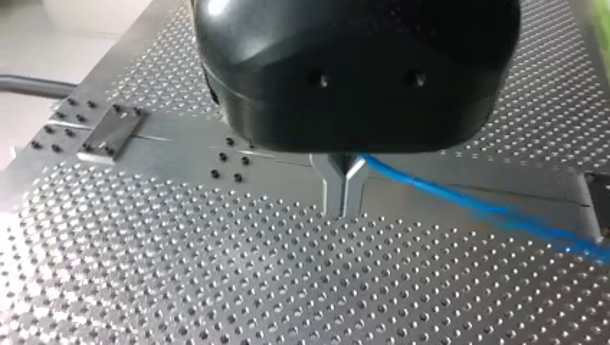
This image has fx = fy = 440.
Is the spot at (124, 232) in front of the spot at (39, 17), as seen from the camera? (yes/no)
Yes.

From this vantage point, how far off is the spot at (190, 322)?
41.5 centimeters.

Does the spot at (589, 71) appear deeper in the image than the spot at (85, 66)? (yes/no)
No.

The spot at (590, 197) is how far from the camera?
51.8 centimeters.

